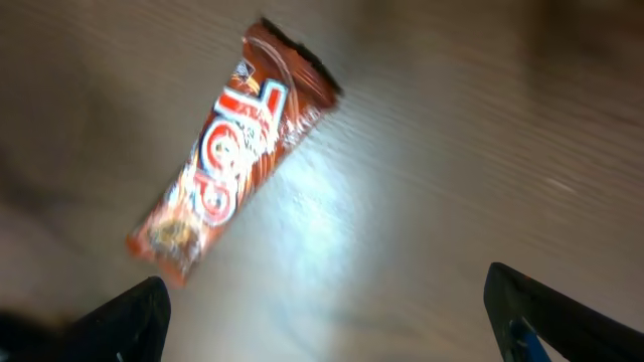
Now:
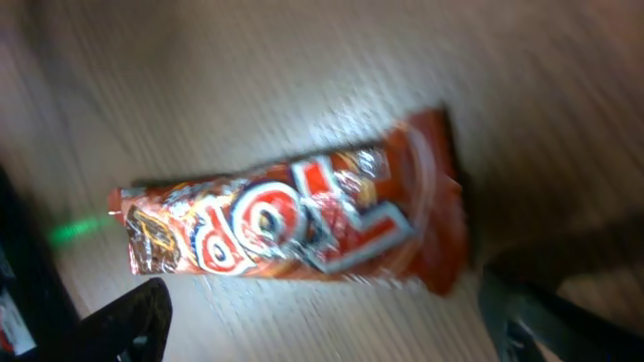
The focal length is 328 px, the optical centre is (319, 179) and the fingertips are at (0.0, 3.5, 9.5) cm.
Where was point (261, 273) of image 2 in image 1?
[247, 184]
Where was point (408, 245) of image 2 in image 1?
[290, 97]
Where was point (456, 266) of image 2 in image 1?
[324, 85]
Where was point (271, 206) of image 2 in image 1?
[218, 138]
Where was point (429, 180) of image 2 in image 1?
[276, 57]
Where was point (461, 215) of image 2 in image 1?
[307, 64]
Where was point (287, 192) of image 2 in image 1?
[220, 123]
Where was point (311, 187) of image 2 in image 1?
[233, 108]
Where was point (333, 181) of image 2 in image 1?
[236, 94]
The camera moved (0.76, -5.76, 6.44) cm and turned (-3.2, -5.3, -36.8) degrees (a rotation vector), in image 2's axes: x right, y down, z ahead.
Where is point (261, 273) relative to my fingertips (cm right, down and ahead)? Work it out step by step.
Same point in image 1: (247, 184)
Lens distortion: small
Corrected for the turn = (247, 184) rotated by (3.2, 5.3, 36.8) degrees = (293, 133)
Parallax in y = 133 - 273 = -140 px
Pixels from centre = 133 - 179 = -46 px
Depth = (focal length * move down - pixels from centre * move ahead) / parallax = (328 * (-5.76) - (-46) * 6.44) / (-140) = (-1889.28 - (-296.24)) / (-140) = -1593.04 / (-140) = 11.4 cm
Right of the camera = (x - centre x) * depth / focal length = (261 - 319) * 11.4 / 328 = -2.0 cm
Down from the camera = (y - centre y) * depth / focal length = (273 - 179) * 11.4 / 328 = 3.3 cm
From the fingertips = (right, down, depth) - fingertips = (-2.0, 3.3, 11.4) - (0.0, 3.5, 9.5) = (-2.0, -0.2, 1.9) cm
Would the fingertips close on that exact spot? no
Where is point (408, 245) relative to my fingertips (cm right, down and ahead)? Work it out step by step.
Same point in image 1: (290, 97)
Lens distortion: small
Corrected for the turn = (290, 97) rotated by (3.2, 5.3, 36.8) degrees = (380, 87)
Parallax in y = 87 - 245 = -158 px
Pixels from centre = 87 - 179 = -92 px
Depth = (focal length * move down - pixels from centre * move ahead) / parallax = (328 * (-5.76) - (-92) * 6.44) / (-158) = (-1889.28 - (-592.48)) / (-158) = -1296.8 / (-158) = 8.2 cm
Right of the camera = (x - centre x) * depth / focal length = (408 - 319) * 8.2 / 328 = 2.2 cm
Down from the camera = (y - centre y) * depth / focal length = (245 - 179) * 8.2 / 328 = 1.6 cm
From the fingertips = (right, down, depth) - fingertips = (2.2, 1.6, 8.2) - (0.0, 3.5, 9.5) = (2.2, -1.9, -1.3) cm
Would the fingertips close on that exact spot? no
